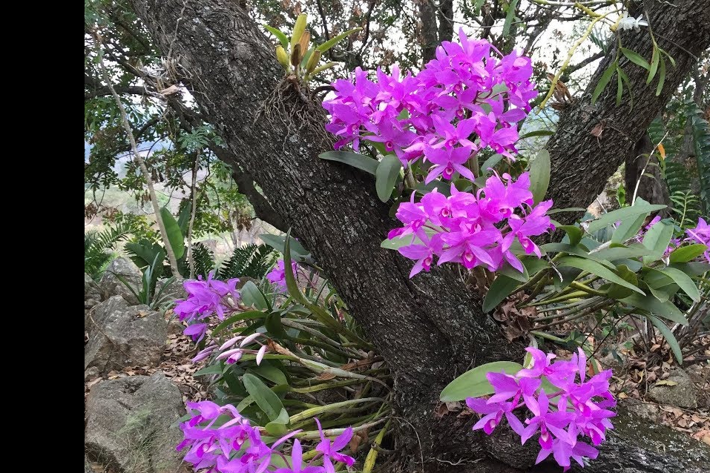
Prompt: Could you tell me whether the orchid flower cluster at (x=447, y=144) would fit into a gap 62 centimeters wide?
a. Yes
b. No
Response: a

